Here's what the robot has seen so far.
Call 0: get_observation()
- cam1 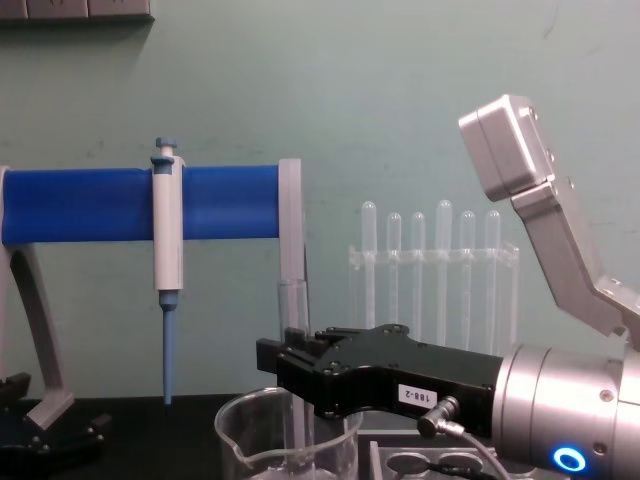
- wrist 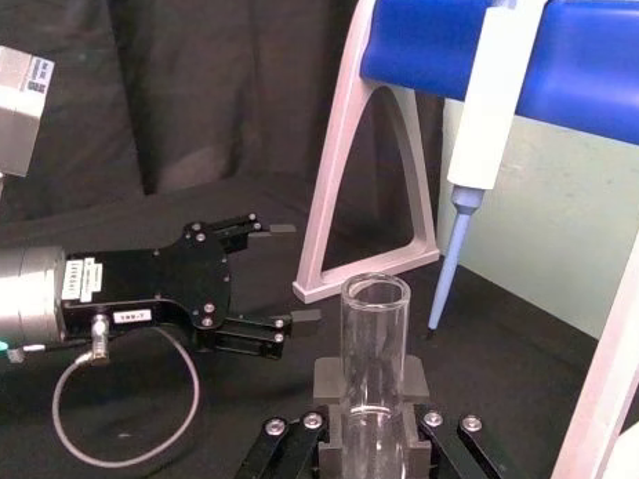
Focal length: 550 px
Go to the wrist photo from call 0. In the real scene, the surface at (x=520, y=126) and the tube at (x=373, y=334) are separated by 29.5 inches, point to point.
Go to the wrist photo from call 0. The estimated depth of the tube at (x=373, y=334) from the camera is 5.6 inches.
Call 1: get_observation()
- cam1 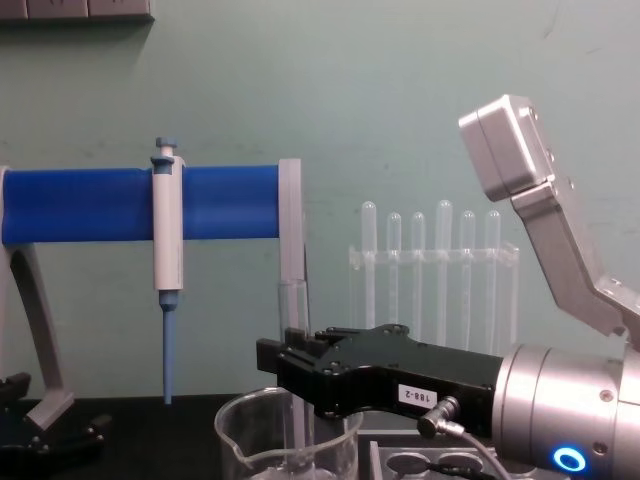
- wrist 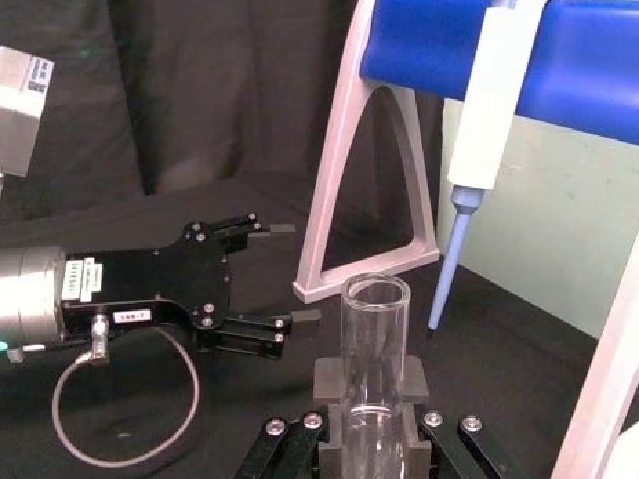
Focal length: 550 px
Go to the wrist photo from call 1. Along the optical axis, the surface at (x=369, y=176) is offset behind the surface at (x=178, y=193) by 7.2 inches.
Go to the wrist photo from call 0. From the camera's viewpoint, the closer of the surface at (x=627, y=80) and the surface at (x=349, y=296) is the surface at (x=349, y=296).
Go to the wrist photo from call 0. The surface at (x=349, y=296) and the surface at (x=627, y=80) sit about 8.3 inches from each other.
